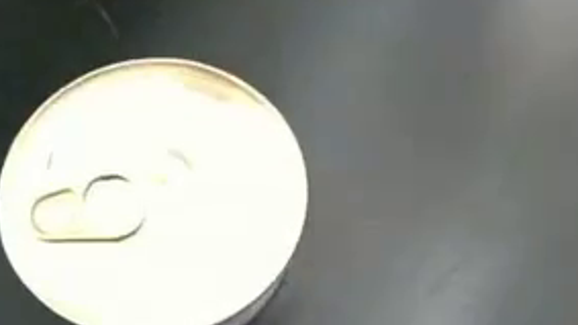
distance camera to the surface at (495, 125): 25.6 centimetres
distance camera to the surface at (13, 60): 26.1 centimetres
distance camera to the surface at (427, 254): 23.4 centimetres
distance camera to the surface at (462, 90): 26.1 centimetres
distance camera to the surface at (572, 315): 22.5 centimetres
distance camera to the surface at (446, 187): 24.5 centimetres
